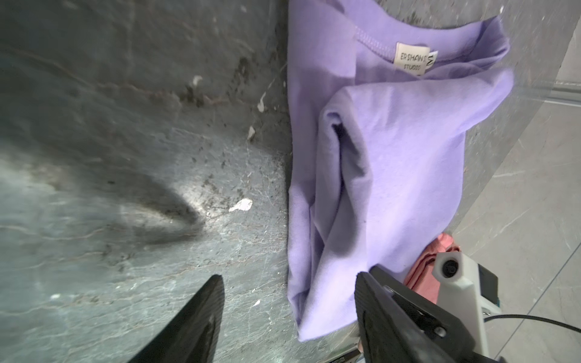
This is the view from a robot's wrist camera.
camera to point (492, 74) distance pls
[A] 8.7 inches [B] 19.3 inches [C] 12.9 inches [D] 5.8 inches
[D]
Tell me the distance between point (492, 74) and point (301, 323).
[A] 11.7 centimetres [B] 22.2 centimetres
[B]
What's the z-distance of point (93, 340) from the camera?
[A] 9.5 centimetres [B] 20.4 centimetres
[A]
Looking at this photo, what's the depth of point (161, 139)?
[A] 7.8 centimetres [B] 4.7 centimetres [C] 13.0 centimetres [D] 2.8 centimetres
[A]
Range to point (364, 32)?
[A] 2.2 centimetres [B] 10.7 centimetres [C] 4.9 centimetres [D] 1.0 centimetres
[B]
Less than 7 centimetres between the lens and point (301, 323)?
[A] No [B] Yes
[A]
